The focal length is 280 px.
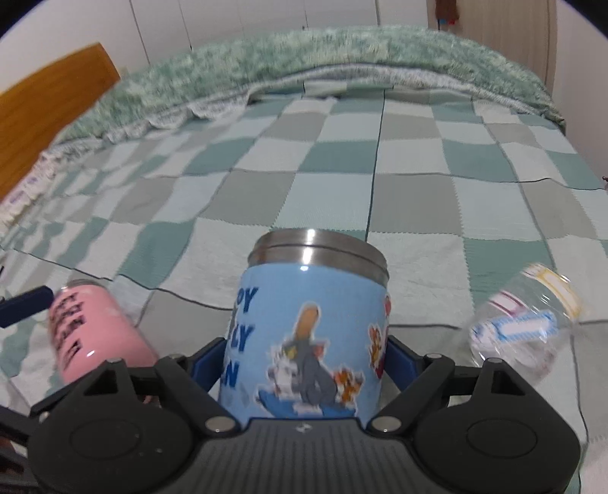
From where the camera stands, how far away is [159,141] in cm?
56.5

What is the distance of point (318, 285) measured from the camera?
0.104m

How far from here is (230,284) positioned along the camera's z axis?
252 mm

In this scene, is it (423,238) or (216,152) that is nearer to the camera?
(423,238)

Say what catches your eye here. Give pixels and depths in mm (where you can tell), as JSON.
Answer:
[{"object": "clear plastic cup", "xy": [528, 323]}, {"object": "blue cartoon-printed cup", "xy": [308, 338], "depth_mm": 97}]

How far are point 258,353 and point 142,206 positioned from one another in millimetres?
392

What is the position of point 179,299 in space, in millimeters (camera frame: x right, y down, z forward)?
(-120, 24, 250)

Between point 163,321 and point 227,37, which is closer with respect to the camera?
point 163,321

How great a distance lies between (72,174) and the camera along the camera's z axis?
587 mm

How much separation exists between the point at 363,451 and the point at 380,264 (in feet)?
0.270

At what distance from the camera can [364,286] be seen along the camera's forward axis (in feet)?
0.358

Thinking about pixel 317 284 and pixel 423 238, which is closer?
pixel 317 284

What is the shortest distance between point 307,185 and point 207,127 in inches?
14.74

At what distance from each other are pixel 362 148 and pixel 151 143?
0.521 meters

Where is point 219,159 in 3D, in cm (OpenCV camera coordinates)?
(-13.8, -18.3, 41.2)

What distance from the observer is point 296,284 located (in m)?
0.104

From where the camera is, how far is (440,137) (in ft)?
1.213

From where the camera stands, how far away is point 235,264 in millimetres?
267
